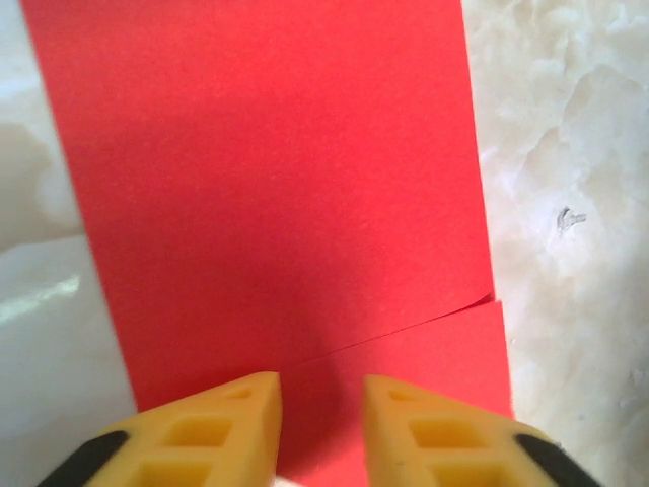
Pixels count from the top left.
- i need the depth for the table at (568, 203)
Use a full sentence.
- In this image, the depth of the table at (568, 203) is roughly 0.13 meters.
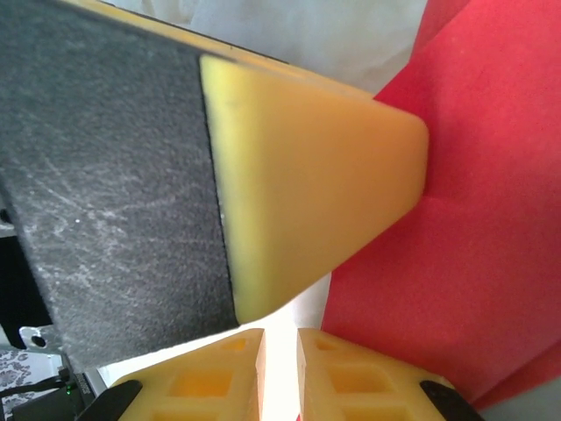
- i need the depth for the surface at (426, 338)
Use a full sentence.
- In this image, the depth of the surface at (426, 338) is roughly 0.07 meters.
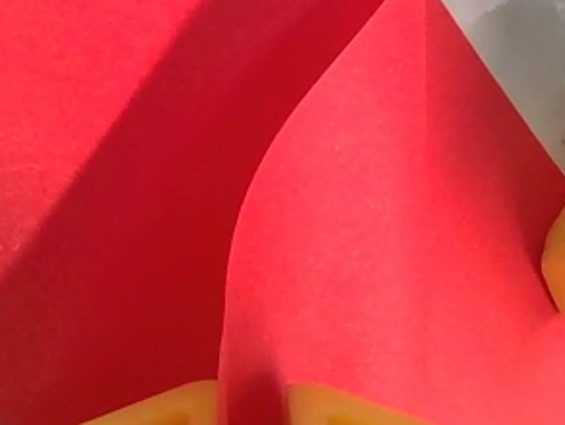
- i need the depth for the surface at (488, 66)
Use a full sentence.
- In this image, the depth of the surface at (488, 66) is roughly 0.14 meters.
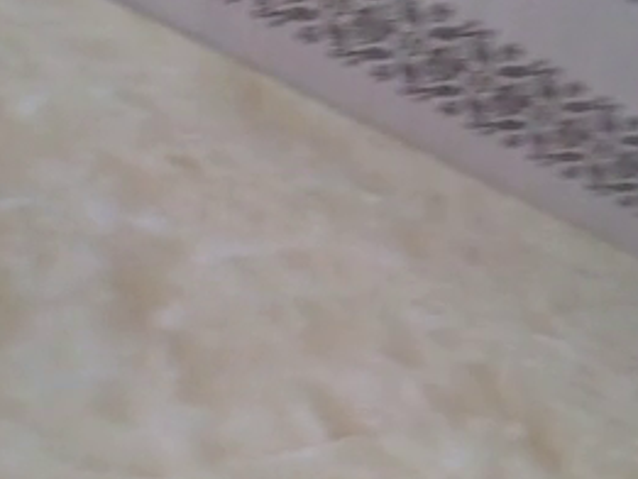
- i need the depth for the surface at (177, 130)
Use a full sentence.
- In this image, the depth of the surface at (177, 130) is roughly 0.56 meters.
